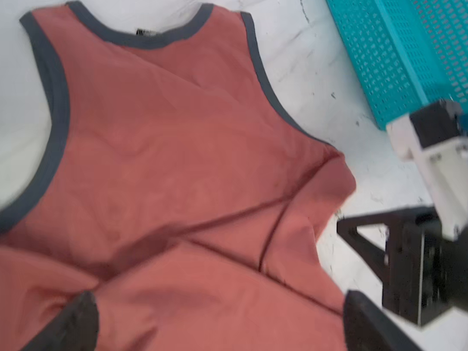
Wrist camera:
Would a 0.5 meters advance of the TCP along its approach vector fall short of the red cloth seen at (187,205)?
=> No
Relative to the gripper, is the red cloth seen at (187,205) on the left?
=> Yes
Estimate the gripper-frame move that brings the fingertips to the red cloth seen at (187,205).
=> Left by 0.046 meters; down by 0.125 meters; forward by 0.209 meters
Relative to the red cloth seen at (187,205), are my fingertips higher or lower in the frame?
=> Lower
